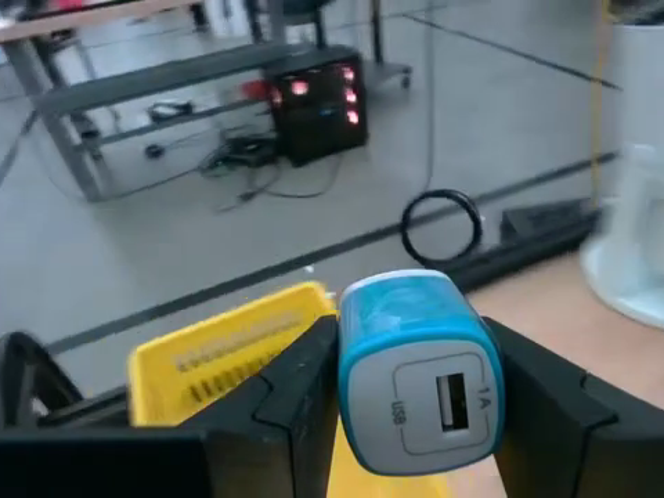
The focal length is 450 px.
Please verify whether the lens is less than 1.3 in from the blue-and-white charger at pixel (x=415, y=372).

No

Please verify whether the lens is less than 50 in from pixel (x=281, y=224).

No

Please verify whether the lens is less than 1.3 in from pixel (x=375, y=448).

No

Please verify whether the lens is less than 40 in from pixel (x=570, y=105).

No

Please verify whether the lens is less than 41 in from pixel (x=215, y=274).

No

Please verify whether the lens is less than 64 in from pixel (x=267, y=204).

No

